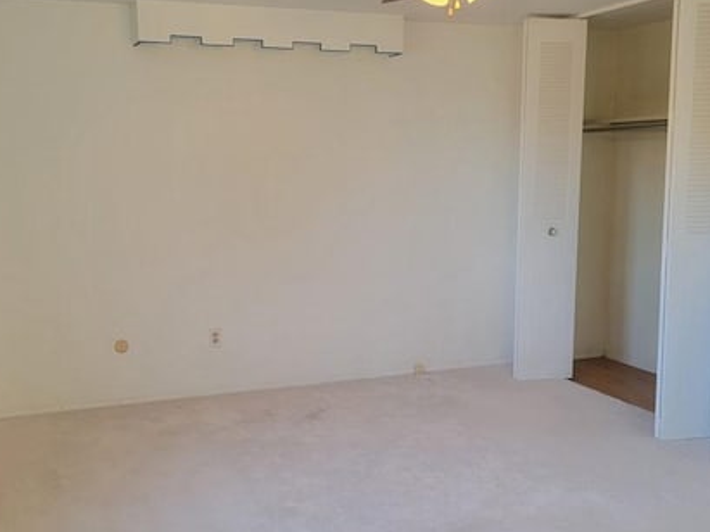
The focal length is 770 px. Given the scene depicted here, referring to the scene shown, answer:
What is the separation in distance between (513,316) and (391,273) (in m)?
0.94

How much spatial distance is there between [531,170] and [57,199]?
291 centimetres

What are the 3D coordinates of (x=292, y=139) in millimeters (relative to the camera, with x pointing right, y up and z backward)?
(-390, 792, -4844)

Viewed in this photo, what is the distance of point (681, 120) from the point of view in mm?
3914

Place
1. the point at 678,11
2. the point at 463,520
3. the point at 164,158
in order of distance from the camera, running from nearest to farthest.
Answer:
the point at 463,520 < the point at 678,11 < the point at 164,158

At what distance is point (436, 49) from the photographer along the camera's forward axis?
16.9ft

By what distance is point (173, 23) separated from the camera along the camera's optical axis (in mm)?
4332

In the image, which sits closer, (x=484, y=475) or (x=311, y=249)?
(x=484, y=475)

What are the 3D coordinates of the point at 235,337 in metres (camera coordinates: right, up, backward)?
(-0.75, -0.45, -4.84)

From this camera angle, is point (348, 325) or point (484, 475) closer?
point (484, 475)

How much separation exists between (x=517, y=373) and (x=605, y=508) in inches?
78.2

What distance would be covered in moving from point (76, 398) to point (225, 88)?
2047 millimetres

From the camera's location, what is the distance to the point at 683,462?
3.74 metres

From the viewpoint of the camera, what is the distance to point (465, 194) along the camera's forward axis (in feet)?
17.5

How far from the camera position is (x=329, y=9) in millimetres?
4627

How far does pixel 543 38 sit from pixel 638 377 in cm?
237

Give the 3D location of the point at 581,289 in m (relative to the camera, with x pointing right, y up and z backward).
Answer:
(1.69, -0.18, -5.83)

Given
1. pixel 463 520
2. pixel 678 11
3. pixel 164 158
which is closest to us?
pixel 463 520

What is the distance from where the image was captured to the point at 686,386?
13.4 ft

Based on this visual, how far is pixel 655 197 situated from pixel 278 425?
10.2 feet

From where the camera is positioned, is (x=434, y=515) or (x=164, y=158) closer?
(x=434, y=515)

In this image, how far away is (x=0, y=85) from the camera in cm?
421

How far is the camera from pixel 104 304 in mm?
4534
